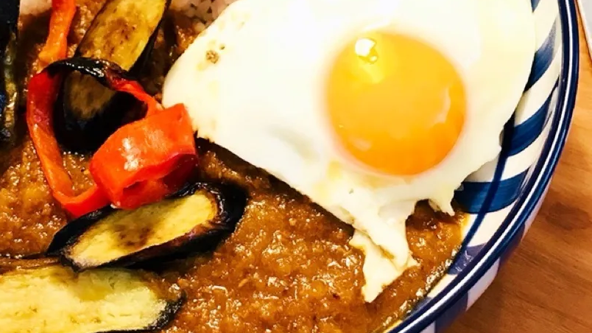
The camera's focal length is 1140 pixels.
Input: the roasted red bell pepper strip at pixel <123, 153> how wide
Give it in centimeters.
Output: Approximately 4.3 centimeters
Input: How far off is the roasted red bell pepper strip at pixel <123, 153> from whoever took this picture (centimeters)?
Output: Approximately 33.7 centimeters
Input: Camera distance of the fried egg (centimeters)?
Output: Approximately 33.9 centimeters
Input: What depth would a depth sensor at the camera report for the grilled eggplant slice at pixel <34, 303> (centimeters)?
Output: Approximately 32.7 centimeters
